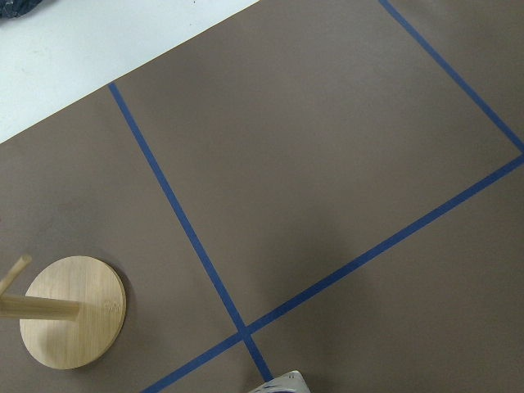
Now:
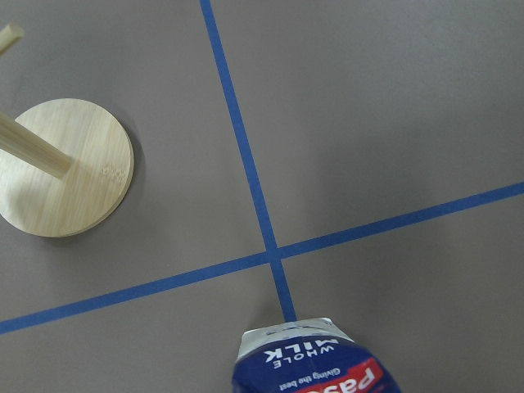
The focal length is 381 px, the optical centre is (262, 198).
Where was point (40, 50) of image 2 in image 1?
[37, 225]
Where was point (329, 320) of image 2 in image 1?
[296, 372]
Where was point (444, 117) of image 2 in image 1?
[342, 190]
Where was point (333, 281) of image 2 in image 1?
[293, 340]
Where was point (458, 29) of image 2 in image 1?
[335, 121]
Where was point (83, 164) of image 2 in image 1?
[88, 305]
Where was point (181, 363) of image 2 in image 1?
out of view
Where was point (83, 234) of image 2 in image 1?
[101, 357]
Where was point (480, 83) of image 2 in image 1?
[361, 157]
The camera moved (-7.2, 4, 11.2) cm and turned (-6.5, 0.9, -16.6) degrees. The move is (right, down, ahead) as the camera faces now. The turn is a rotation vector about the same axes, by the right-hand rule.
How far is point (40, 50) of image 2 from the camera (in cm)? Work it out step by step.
In image 1: (37, 225)
Lens distortion: small
With the camera's turn undone = (37, 225) rotated by (6.5, -0.9, 16.6) degrees = (35, 115)
Parallax in y = 115 - 50 = 65 px
Pixels from centre = 115 - 198 = -83 px
Depth = (focal length * move down - pixels from centre * move ahead) / parallax = (381 * 4 - (-83) * 11.2) / 65 = (1524 - (-929.6)) / 65 = 2453.6 / 65 = 37.7 cm
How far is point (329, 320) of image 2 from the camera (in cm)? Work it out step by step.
In image 1: (296, 372)
Lens distortion: small
With the camera's turn undone = (296, 372) rotated by (6.5, -0.9, 16.6) degrees = (246, 324)
Parallax in x = 246 - 329 = -83 px
Pixels from centre = 246 - 262 = -16 px
Depth = (focal length * move right - pixels from centre * move ahead) / parallax = (381 * (-7.2) - (-16) * 11.2) / (-83) = (-2743.2 - (-179.2)) / (-83) = -2564 / (-83) = 30.9 cm
